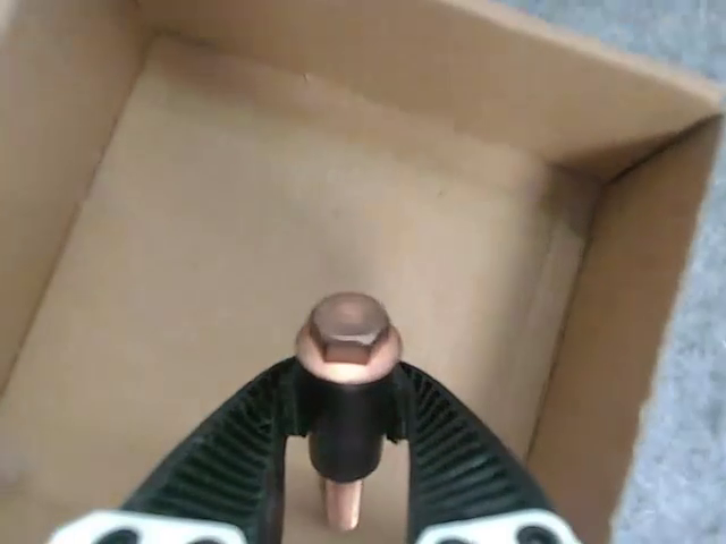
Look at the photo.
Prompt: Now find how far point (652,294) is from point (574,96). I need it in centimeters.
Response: Between point (574,96) and point (652,294), the distance is 5.4 cm.

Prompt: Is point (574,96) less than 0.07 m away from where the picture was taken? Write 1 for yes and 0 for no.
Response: 0

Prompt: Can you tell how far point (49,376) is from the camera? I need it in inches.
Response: Point (49,376) sits 5.8 in from the camera.

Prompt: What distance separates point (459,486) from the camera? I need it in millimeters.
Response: From the lens, point (459,486) is about 84 mm away.

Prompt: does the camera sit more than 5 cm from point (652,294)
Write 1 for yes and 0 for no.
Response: 1

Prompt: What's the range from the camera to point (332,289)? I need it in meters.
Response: The distance from the camera to point (332,289) is 0.156 m.

